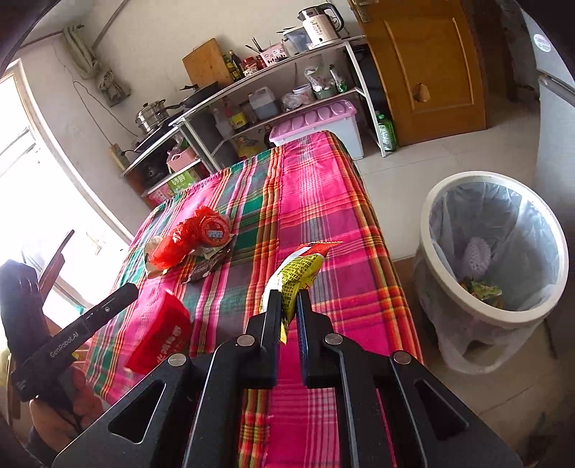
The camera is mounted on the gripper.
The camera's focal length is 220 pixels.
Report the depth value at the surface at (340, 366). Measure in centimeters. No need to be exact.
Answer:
6 centimeters.
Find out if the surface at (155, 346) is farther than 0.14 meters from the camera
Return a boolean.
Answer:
True
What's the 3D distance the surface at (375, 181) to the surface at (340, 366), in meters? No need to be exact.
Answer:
1.16 meters.
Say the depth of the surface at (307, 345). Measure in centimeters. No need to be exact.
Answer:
8 centimeters.
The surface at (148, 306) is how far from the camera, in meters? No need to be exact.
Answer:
0.30 meters.
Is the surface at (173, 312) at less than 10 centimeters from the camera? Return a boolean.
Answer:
False
